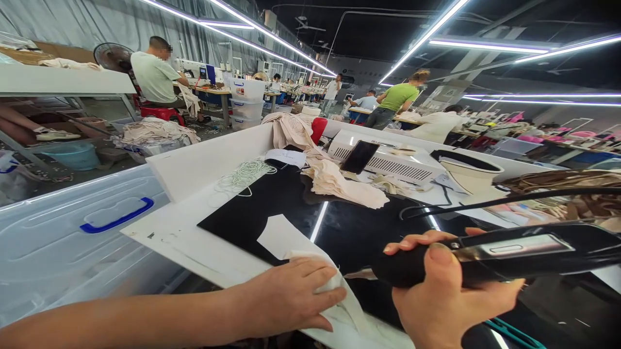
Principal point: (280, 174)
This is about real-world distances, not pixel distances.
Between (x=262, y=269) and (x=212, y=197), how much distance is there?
222 mm

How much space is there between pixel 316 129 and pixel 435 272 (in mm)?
670

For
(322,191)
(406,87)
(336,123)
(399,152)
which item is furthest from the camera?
(406,87)

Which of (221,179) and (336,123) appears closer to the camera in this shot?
(221,179)

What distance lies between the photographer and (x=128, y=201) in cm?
43.9

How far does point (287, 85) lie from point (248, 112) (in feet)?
8.412

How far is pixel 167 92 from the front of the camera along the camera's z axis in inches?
67.81

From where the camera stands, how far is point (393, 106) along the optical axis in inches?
86.94

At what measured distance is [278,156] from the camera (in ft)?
1.729

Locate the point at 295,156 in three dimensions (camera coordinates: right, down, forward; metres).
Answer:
(0.053, -0.084, 0.532)

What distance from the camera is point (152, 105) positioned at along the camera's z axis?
212.9cm

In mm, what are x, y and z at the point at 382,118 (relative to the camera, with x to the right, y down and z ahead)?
(1532, -1111, 2264)

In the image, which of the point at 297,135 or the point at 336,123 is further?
the point at 336,123

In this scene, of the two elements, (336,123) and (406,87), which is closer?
(336,123)

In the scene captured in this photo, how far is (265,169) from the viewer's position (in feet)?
1.611

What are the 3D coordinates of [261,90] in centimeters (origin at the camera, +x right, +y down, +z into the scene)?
(-29.7, -171.5, 229.9)

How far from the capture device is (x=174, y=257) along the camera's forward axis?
0.785ft

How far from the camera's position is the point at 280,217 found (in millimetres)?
323

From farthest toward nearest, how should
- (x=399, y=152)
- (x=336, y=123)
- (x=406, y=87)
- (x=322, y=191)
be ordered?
(x=406, y=87) > (x=336, y=123) > (x=399, y=152) > (x=322, y=191)

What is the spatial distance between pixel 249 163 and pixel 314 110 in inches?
21.08

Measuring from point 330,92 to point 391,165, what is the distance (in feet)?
16.846

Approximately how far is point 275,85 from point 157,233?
3.860 metres

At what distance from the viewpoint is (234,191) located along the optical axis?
1.290ft
